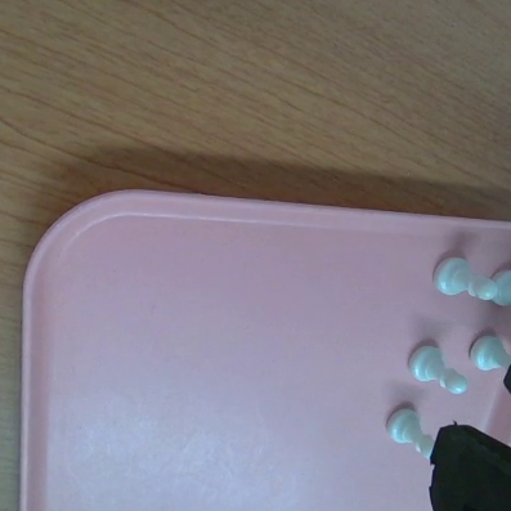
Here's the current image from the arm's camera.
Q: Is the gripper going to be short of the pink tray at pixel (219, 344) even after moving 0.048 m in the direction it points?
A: Yes.
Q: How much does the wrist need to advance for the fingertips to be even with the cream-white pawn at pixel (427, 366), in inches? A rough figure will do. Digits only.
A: 4
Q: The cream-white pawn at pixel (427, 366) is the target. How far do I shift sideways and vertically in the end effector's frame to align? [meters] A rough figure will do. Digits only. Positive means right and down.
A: (+0.10, +0.05)
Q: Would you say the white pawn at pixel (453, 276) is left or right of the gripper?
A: right
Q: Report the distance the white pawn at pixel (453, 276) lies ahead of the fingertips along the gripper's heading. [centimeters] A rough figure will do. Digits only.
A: 11
